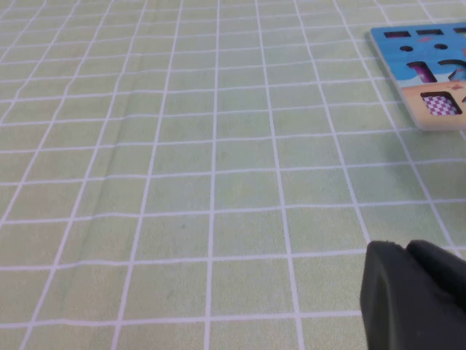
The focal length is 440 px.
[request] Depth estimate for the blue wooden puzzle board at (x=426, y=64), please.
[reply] 41.5 centimeters
